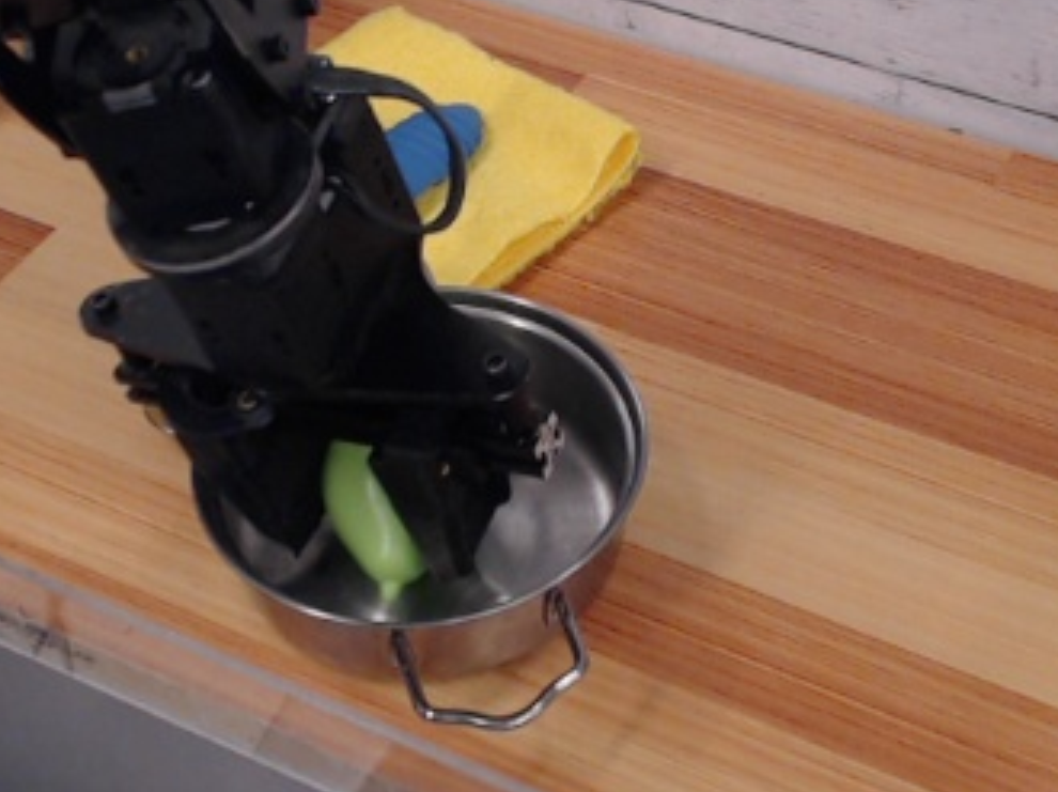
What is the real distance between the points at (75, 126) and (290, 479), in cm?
12.7
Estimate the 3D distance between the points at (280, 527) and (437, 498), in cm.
5.8
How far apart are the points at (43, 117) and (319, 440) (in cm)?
12.8
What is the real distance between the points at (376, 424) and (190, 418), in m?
0.040
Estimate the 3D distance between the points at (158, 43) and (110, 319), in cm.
9.2
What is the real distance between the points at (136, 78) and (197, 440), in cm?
10.6
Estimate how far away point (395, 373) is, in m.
0.377
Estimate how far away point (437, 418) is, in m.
0.382
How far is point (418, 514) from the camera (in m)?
0.399
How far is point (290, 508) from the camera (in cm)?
43.5
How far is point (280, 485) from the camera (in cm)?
43.0
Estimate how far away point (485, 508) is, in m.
0.426
